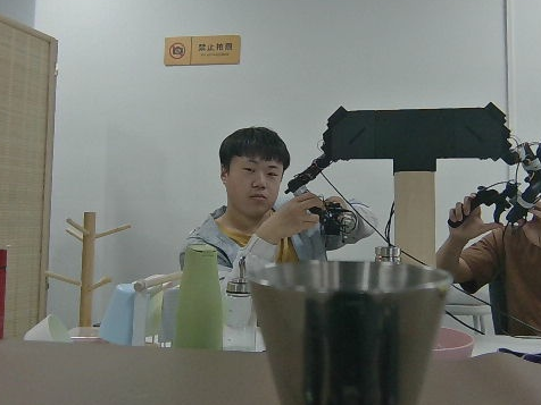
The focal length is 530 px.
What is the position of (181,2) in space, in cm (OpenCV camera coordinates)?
(-46.6, -104.7, 276.4)

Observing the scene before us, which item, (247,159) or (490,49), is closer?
(247,159)

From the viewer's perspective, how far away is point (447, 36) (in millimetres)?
2517

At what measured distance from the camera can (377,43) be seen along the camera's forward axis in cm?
257.7

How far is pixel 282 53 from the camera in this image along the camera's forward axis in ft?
8.720

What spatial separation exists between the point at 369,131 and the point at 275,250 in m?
0.377

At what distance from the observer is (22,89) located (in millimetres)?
1846

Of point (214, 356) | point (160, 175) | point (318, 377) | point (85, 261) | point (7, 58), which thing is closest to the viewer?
point (318, 377)

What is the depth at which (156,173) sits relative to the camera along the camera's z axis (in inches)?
107.70

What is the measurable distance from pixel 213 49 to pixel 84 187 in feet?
3.208

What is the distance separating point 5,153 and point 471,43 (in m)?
2.069

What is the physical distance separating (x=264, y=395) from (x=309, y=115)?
2203 millimetres

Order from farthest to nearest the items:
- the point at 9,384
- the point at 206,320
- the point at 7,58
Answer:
the point at 7,58 > the point at 206,320 > the point at 9,384

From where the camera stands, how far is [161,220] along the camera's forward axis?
271.7 cm

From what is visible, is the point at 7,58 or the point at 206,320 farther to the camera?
the point at 7,58

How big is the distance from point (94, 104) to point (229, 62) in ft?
2.443

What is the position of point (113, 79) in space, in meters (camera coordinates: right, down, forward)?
(-0.824, -0.645, 2.806)

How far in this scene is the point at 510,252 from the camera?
1.677 m

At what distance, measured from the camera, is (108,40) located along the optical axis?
2824 millimetres

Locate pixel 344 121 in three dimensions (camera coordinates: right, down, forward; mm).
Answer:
(183, -198, 1282)

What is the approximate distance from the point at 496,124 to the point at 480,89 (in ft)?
4.642

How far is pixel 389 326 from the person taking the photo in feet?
0.667
